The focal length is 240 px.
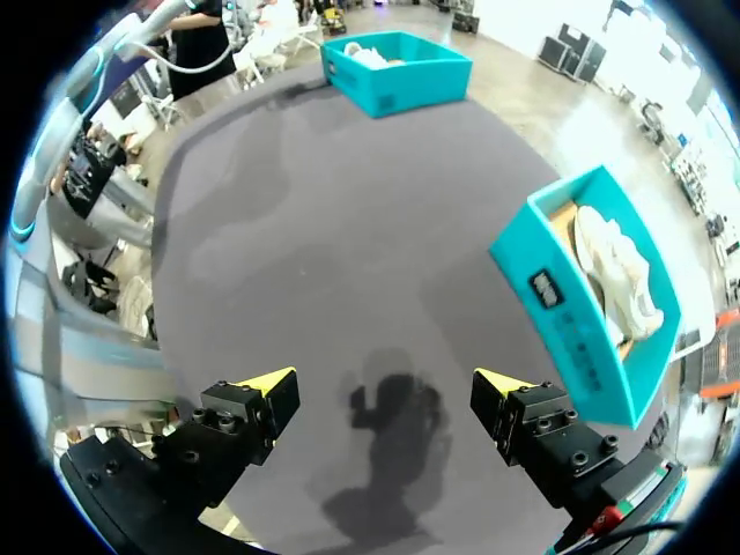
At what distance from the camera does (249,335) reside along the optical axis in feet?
1.104

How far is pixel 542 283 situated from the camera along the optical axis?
0.288m

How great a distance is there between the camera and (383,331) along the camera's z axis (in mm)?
342

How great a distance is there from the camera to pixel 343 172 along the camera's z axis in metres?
0.431

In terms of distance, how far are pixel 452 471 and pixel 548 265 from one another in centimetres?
32.2

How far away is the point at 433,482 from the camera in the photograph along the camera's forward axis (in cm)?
26.8

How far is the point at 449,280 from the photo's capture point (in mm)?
364

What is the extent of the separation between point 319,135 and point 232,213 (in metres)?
0.261

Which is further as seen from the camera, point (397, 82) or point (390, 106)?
point (390, 106)

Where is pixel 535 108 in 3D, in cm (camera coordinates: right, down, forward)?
(172.3, -202.6, 183.9)

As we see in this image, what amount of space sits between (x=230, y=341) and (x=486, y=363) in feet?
1.323

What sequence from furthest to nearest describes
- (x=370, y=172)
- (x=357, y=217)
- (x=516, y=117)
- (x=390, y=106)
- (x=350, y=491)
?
1. (x=516, y=117)
2. (x=390, y=106)
3. (x=370, y=172)
4. (x=357, y=217)
5. (x=350, y=491)

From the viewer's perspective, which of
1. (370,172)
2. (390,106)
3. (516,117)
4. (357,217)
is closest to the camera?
(357,217)

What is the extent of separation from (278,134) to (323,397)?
589mm

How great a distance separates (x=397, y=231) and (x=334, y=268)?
0.383 ft

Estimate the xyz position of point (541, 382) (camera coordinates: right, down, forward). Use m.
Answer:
(0.251, 0.158, 0.311)

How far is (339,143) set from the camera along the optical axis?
459mm

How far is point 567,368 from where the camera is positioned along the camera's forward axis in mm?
290

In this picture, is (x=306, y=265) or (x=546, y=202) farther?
(x=306, y=265)

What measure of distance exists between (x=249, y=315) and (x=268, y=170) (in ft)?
1.023

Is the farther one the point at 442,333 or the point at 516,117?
the point at 516,117

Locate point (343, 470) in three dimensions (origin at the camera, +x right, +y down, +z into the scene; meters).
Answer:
(-0.061, 0.271, 0.276)

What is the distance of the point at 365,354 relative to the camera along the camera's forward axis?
33.1 cm
